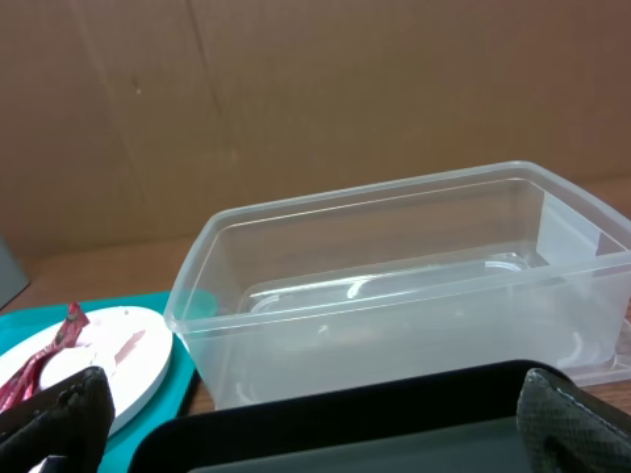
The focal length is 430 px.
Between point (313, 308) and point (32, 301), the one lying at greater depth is point (32, 301).
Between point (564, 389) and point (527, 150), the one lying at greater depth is point (527, 150).
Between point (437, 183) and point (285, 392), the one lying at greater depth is point (437, 183).
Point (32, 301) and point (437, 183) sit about fifty-three centimetres from each other.
